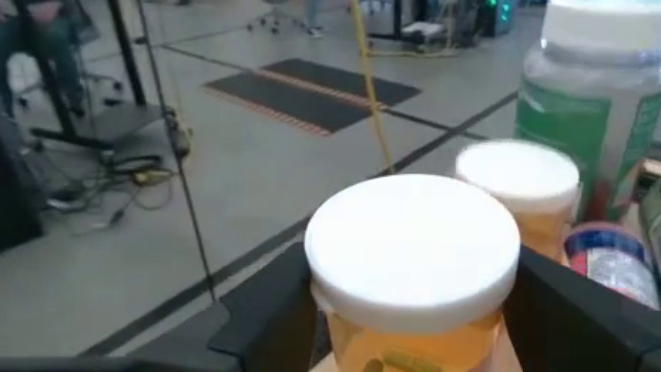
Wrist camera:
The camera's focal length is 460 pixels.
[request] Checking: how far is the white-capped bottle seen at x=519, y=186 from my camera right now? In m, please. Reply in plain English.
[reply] Looking through the camera, the white-capped bottle seen at x=519, y=186 is about 0.157 meters away.
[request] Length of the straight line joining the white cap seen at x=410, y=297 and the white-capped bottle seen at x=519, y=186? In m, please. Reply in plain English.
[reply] The estimated distance from the white-capped bottle seen at x=519, y=186 to the white cap seen at x=410, y=297 is 0.091 meters.
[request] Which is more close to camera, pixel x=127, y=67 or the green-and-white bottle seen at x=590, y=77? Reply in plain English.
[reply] Of pixel x=127, y=67 and the green-and-white bottle seen at x=590, y=77, nearest the camera position is the green-and-white bottle seen at x=590, y=77.
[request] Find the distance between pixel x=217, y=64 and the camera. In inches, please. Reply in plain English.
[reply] In camera coordinates, pixel x=217, y=64 has a depth of 161.8 inches.
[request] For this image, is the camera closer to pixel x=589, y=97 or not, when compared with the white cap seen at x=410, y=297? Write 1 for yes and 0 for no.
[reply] 0
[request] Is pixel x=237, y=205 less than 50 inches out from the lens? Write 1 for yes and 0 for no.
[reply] 0
